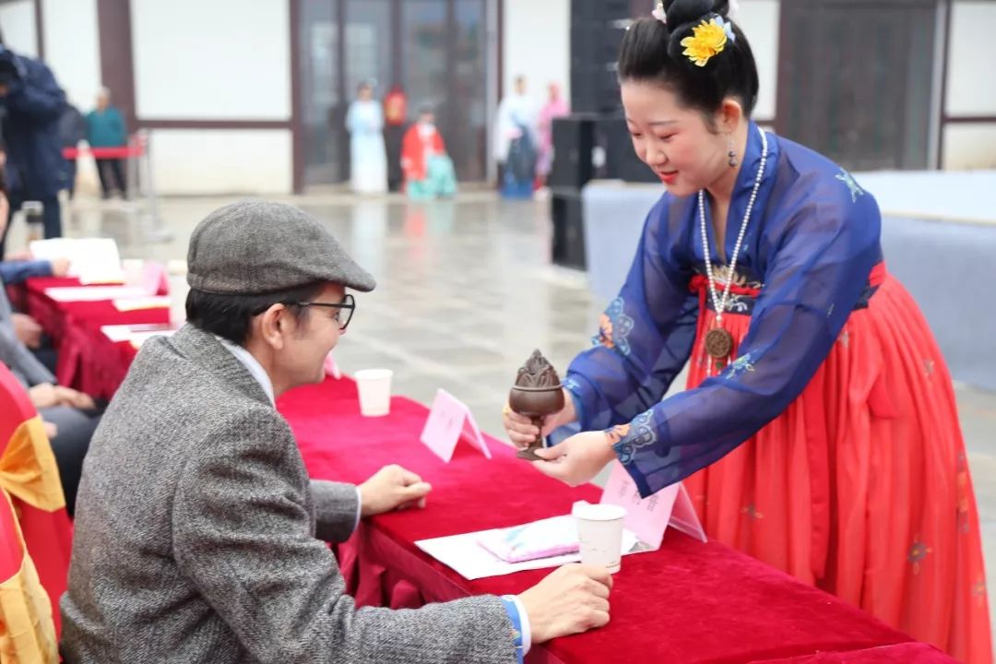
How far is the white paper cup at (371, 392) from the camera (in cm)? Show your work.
Edges: (374, 368), (374, 417)
Actual span ≈ 10.5 cm
Span in pixels = 417 - 368 = 49 px
Focal length ≈ 1200 px
Distance from the camera = focal length · actual span / span in pixels = 1200 · 10.5 / 49 = 257.1 cm
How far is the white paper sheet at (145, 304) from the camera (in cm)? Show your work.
Edges: (113, 305), (171, 301)
Actual span ≈ 18.1 cm
Span in pixels = √((171 - 113)² + (305 - 301)²) = 58 px
Distance from the camera = focal length · actual span / span in pixels = 1200 · 18.1 / 58 = 374.5 cm
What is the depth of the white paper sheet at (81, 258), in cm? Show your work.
Edges: (33, 256), (120, 256)
Actual span ≈ 32.7 cm
Span in pixels = 120 - 33 = 87 px
Distance from the camera = focal length · actual span / span in pixels = 1200 · 32.7 / 87 = 451.0 cm
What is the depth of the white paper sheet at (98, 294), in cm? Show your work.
Edges: (46, 294), (149, 293)
Actual span ≈ 34.8 cm
Span in pixels = √((149 - 46)² + (294 - 293)²) = 103 px
Distance from the camera = focal length · actual span / span in pixels = 1200 · 34.8 / 103 = 405.4 cm
